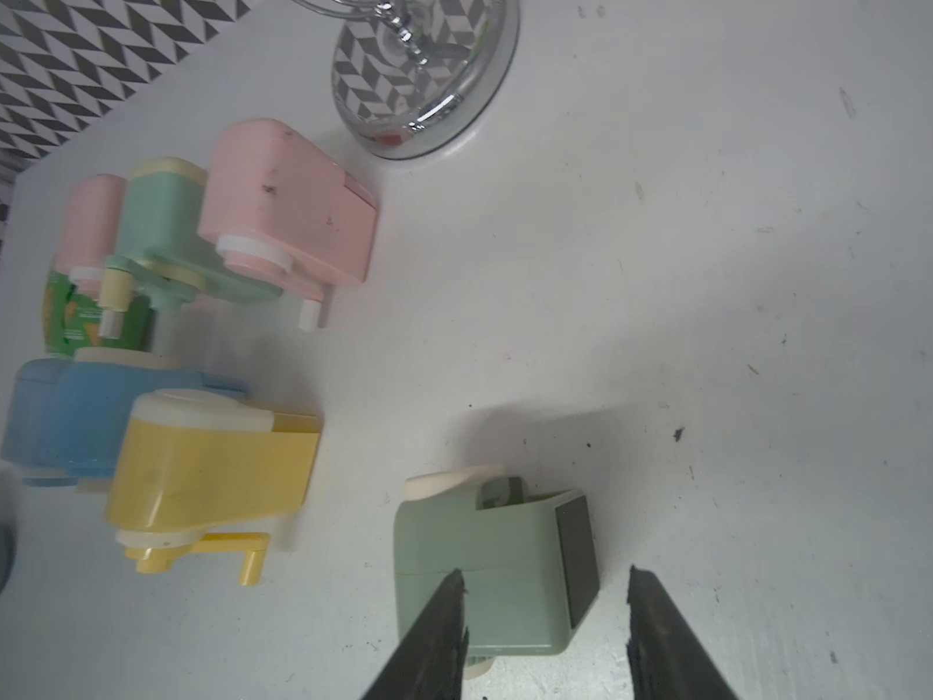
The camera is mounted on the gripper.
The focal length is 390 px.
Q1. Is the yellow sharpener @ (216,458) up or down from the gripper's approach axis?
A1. down

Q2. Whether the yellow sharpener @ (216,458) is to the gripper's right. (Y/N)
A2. N

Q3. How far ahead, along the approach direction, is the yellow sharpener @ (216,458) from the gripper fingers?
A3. 4.1 in

